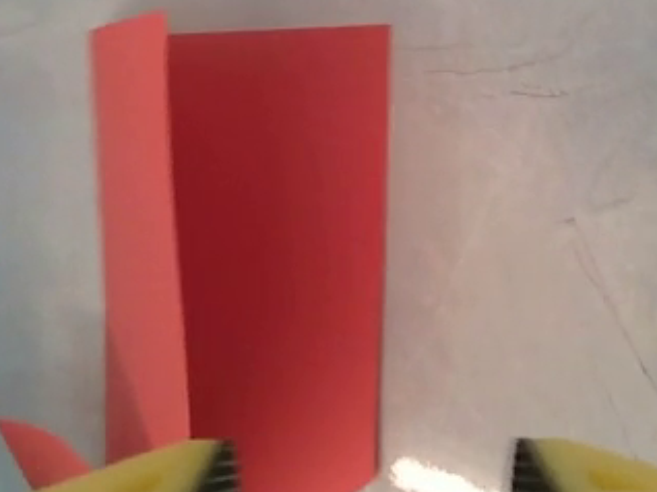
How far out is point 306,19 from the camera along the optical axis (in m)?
0.181

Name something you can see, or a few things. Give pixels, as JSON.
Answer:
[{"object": "paper", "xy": [282, 275]}]

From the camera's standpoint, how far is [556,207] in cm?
15.1

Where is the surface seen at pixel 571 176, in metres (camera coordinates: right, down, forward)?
(0.045, -0.013, 0.149)

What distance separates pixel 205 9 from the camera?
19.9 centimetres

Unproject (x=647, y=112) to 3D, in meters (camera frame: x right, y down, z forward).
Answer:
(0.056, -0.023, 0.139)

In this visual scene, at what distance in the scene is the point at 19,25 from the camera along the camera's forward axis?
0.247 m

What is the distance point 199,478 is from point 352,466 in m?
0.107

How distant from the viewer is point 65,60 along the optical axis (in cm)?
23.6

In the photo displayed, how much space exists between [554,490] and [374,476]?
0.113 metres

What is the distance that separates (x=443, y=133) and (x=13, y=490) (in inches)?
7.87

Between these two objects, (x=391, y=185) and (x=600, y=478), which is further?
(x=391, y=185)

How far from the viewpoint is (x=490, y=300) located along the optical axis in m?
0.162

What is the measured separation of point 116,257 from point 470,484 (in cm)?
11.4

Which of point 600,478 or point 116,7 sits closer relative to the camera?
point 600,478

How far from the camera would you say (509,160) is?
0.512ft

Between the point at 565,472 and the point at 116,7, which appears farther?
the point at 116,7

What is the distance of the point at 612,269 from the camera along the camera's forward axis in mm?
147
